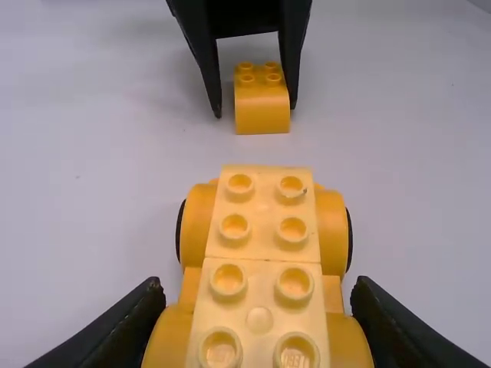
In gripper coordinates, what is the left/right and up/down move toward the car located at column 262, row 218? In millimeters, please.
3 mm right / 25 mm up.

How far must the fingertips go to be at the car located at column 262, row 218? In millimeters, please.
~26 mm.

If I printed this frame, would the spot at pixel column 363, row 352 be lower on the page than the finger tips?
Yes.

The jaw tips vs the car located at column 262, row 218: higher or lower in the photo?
Lower.

